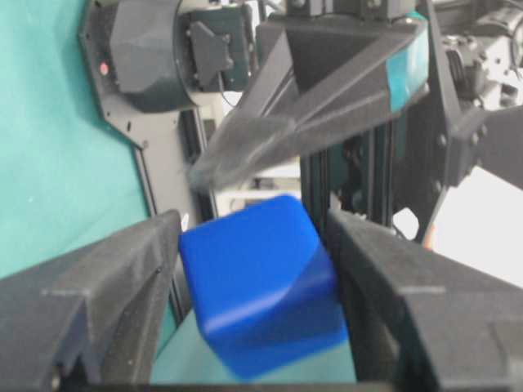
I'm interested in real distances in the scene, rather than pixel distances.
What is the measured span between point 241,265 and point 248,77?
413 millimetres

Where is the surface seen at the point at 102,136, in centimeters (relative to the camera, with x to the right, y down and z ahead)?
(-15.9, -7.0, 54.6)

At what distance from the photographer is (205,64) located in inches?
20.96

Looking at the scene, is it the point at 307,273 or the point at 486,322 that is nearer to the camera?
the point at 486,322

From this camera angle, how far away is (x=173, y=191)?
0.68 metres

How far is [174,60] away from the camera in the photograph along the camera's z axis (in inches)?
20.16

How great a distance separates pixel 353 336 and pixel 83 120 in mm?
448

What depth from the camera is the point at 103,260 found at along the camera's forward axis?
10.8cm

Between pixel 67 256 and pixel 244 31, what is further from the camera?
pixel 244 31

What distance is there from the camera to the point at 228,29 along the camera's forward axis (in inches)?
20.26

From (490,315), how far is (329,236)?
2.78 inches

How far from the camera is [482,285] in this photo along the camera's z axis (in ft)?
0.30

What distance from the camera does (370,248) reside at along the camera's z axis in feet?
0.38

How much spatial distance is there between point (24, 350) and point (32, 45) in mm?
430

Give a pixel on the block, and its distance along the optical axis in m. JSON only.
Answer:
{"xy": [257, 294], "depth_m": 0.137}

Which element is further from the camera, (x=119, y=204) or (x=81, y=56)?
(x=119, y=204)

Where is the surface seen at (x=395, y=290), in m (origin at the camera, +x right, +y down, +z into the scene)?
(0.024, 0.015, 0.094)

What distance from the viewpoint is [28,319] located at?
81 millimetres
